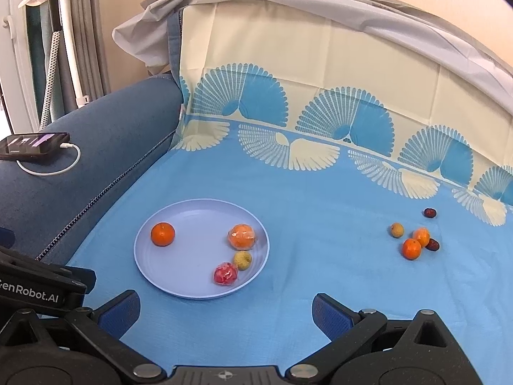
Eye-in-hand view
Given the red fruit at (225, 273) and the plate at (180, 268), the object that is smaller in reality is the red fruit.
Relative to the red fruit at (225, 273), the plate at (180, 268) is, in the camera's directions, 2.6 in left, 0.1 in up and 1.2 in forward.
